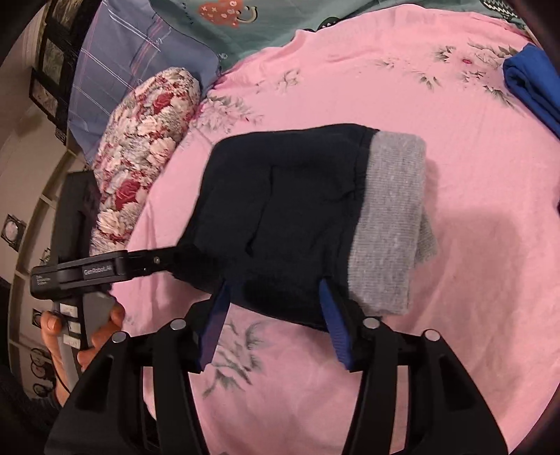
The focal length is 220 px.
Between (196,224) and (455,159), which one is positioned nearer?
(455,159)

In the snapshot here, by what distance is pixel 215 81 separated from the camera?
0.50m

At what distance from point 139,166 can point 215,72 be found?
0.33m

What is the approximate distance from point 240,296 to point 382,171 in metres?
0.13

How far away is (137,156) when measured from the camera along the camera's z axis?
434 mm

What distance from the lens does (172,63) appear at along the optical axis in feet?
1.62

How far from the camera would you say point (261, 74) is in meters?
0.37

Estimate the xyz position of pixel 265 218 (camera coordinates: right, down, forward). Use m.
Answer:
(-0.009, -0.007, 0.161)

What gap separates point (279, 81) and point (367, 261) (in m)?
0.38

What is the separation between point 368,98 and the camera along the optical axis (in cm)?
21.5

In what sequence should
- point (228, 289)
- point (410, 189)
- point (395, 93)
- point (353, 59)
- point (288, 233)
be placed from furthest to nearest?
point (353, 59)
point (395, 93)
point (288, 233)
point (228, 289)
point (410, 189)

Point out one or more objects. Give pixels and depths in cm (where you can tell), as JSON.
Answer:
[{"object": "striped pillow", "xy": [133, 59]}, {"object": "pink floral sheet", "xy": [455, 280], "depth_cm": 10.1}, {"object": "floral bolster pillow", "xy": [139, 168], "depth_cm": 43.3}, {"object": "folded blue garment", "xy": [535, 87]}, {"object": "teal blanket", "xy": [280, 27]}, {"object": "grey waistband", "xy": [385, 224], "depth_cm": 10.5}]

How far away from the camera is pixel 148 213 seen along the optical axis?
415 millimetres

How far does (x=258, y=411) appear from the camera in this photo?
115 mm

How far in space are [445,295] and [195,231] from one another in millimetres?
227

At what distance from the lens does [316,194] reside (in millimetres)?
142

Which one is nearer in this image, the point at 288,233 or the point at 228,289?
the point at 228,289

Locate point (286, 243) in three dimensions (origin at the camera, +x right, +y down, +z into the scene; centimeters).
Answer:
(0.6, 1.1, 14.3)
